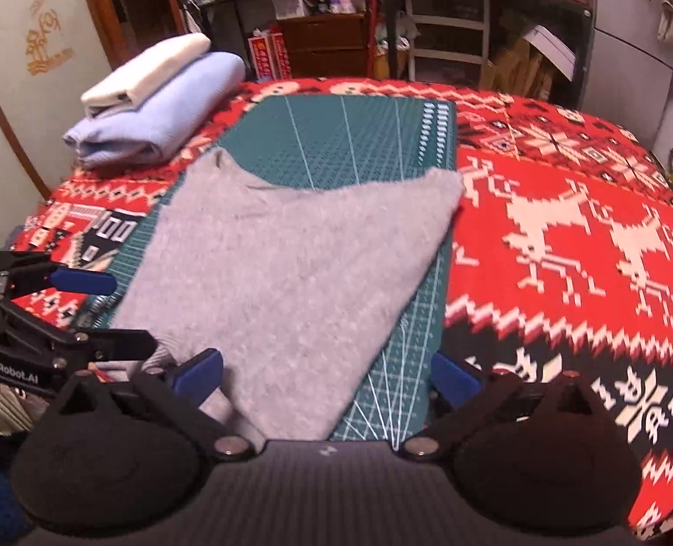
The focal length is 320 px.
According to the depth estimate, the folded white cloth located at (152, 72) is 35 cm from the camera.
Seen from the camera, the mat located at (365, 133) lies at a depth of 35 cm.
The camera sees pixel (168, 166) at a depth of 37 cm.
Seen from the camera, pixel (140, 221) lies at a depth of 30 cm.
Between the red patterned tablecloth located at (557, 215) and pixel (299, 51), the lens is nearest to the red patterned tablecloth located at (557, 215).
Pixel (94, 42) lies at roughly 94 cm from the camera.
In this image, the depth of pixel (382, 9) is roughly 117 cm.
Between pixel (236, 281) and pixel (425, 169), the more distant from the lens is pixel (425, 169).
